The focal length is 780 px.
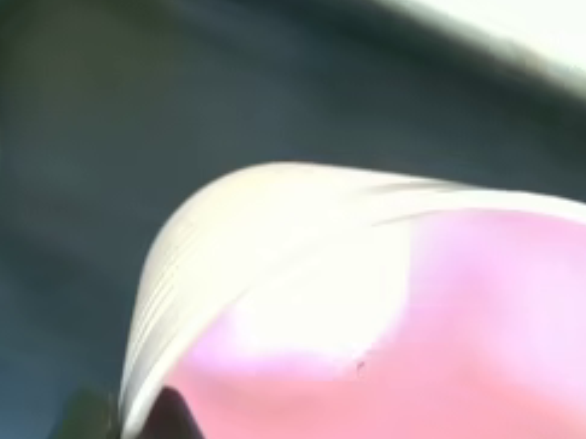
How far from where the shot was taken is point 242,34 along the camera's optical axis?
0.407 metres

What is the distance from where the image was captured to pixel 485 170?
45.7cm

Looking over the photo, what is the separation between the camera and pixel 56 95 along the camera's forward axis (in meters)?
0.354

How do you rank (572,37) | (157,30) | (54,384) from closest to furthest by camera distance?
(54,384) < (157,30) < (572,37)

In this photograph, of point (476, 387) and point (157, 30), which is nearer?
point (476, 387)

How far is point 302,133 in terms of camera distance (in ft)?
1.380

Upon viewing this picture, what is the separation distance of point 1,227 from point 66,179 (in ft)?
0.127

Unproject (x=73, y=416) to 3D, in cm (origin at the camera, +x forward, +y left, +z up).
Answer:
(8.9, 2.5, -2.3)

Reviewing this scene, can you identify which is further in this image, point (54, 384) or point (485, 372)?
point (54, 384)

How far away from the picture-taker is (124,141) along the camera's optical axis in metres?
0.370

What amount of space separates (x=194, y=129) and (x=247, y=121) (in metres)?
0.030

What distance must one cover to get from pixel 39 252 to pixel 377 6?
8.34 inches

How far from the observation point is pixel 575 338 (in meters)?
0.146

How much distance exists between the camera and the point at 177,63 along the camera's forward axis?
0.388 meters

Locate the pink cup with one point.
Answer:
(488, 394)

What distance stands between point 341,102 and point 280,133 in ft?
0.125

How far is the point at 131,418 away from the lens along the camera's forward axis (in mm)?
82

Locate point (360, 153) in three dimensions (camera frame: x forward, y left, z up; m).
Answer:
(0.434, -0.033, 0.035)
